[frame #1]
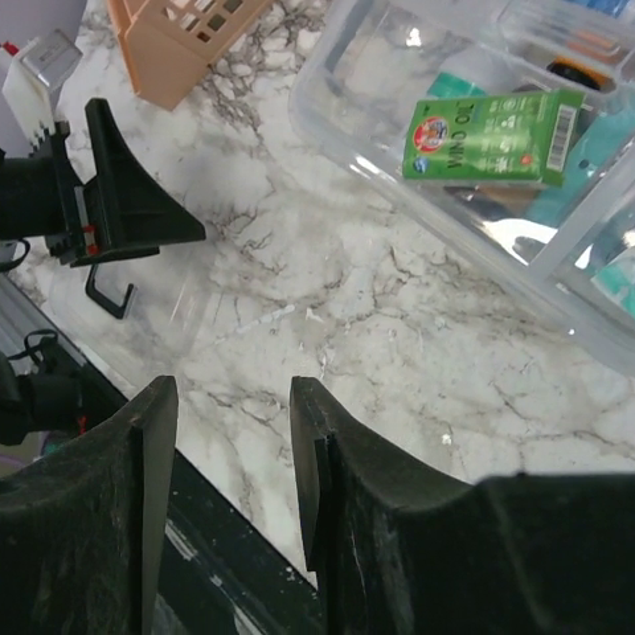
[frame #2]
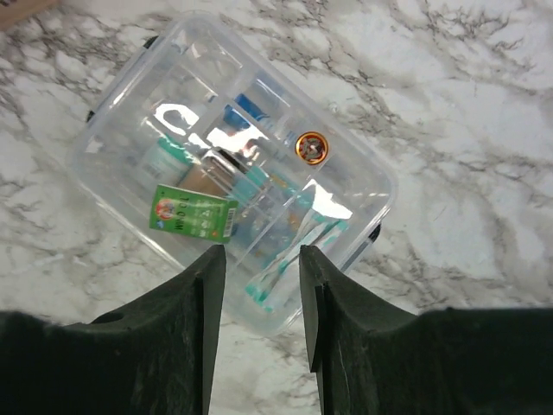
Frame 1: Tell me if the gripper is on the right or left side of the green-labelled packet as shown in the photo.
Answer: Left.
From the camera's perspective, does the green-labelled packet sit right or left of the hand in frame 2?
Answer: Left.
